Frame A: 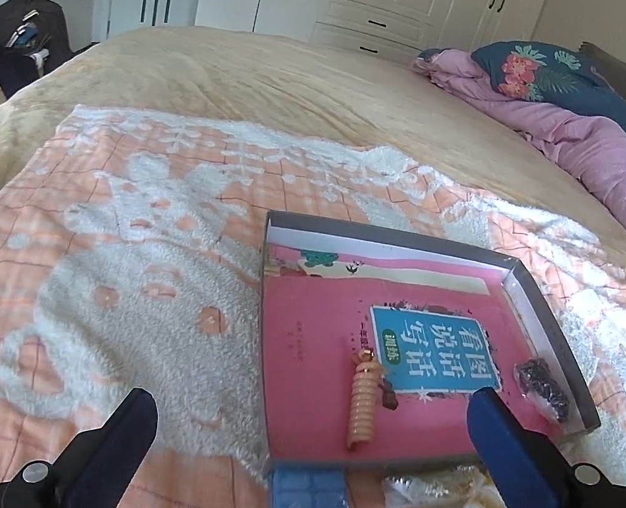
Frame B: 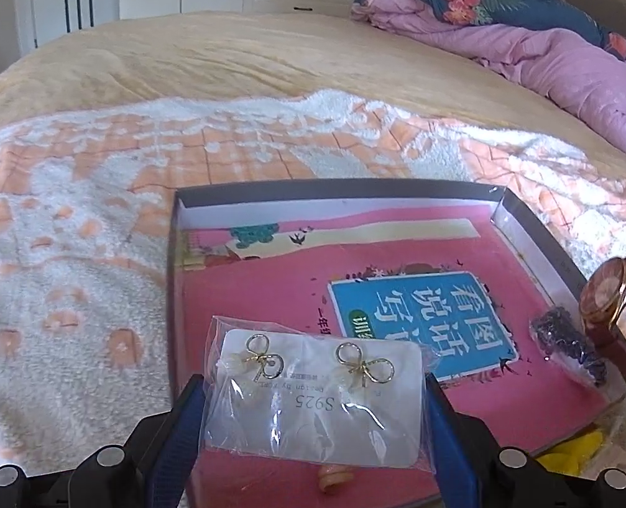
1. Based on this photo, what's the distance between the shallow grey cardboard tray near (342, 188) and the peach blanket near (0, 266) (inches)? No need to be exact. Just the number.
11
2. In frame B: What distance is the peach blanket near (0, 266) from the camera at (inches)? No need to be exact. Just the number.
9
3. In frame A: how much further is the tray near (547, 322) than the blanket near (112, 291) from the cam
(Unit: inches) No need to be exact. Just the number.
3
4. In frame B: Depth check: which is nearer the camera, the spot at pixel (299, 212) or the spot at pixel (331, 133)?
spot at pixel (299, 212)
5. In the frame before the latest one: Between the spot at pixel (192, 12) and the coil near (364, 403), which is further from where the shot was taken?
spot at pixel (192, 12)
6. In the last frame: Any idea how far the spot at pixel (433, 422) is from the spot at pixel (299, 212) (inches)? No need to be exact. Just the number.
9
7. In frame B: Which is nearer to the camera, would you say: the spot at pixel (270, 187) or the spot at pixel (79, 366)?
spot at pixel (79, 366)
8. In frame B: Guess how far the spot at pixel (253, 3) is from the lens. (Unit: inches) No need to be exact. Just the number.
82
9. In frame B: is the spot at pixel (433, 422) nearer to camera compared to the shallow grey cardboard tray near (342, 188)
yes
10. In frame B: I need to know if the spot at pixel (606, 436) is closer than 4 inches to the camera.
no
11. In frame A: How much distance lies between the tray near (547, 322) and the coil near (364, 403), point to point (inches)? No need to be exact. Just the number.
10
